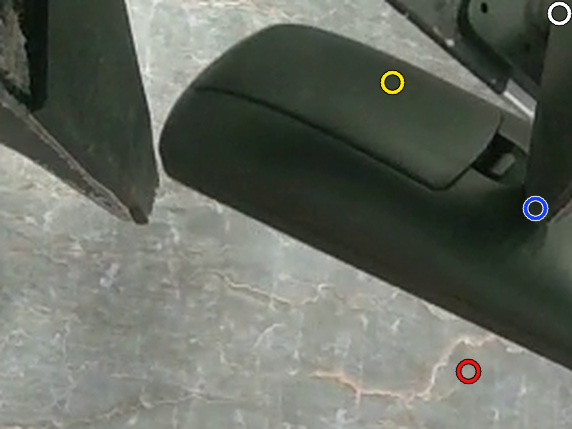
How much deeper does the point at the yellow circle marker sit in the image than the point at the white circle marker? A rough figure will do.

43 mm

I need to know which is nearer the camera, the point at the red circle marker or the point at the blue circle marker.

the point at the blue circle marker

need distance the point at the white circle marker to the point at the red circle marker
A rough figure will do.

354 mm

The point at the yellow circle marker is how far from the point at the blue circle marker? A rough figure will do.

44 mm

